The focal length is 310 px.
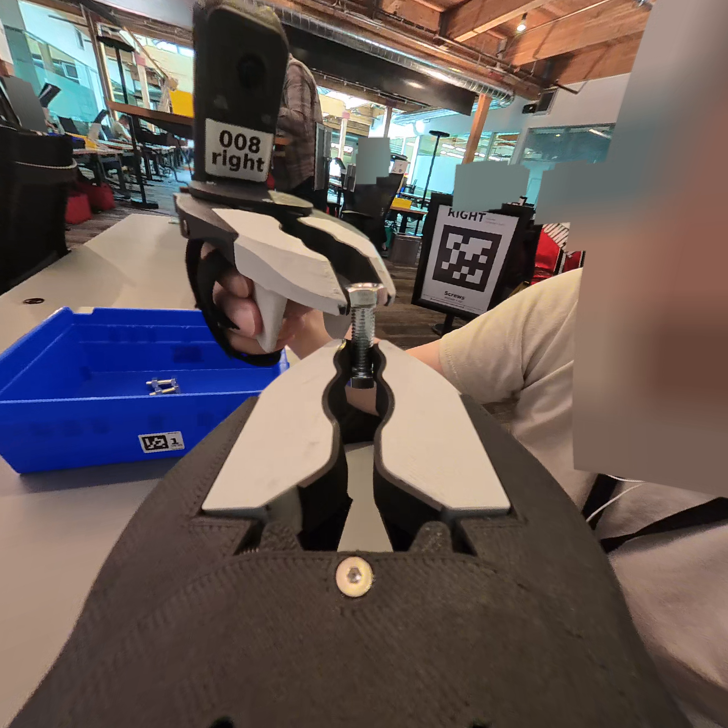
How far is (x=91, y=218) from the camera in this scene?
372.7 centimetres

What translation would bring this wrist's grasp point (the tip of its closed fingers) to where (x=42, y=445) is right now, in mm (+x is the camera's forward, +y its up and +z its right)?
(154, -89, -314)

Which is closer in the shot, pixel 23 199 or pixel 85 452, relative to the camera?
pixel 85 452

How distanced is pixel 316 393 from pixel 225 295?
9.8cm

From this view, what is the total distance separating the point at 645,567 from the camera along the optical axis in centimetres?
27.0

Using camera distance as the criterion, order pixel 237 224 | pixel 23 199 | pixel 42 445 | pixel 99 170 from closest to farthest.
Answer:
pixel 237 224 < pixel 42 445 < pixel 23 199 < pixel 99 170

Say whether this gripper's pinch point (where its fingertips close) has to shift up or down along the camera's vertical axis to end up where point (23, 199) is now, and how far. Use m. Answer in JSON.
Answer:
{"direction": "up", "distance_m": 0.413}

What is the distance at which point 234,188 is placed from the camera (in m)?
0.190

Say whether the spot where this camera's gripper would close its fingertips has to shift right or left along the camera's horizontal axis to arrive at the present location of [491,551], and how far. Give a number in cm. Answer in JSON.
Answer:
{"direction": "right", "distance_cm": 2.4}

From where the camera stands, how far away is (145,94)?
4682 millimetres

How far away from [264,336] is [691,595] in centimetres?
37.4

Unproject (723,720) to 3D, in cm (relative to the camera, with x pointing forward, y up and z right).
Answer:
(24.5, -28.6, 28.9)

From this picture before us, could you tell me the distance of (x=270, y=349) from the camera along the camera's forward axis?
0.502 feet

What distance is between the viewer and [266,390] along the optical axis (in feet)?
0.319

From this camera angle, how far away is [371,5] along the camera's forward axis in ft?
14.647

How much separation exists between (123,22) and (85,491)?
7.105m

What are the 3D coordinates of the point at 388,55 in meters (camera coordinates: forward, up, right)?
(4.859, 4.901, 0.395)

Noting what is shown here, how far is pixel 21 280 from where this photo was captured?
2.935ft

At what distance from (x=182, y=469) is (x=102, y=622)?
2.9cm

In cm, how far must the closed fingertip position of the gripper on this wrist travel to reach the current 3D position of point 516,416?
32.3

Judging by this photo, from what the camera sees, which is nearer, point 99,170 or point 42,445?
point 42,445

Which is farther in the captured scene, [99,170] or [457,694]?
[99,170]

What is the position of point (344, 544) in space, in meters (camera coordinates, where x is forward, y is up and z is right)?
(0.311, -0.184, -0.019)

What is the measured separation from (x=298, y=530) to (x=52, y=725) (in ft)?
0.135

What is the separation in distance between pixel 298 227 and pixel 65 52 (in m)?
7.638

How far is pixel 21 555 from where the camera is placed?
0.844ft

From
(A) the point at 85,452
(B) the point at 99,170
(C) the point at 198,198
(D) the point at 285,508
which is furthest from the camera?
(B) the point at 99,170
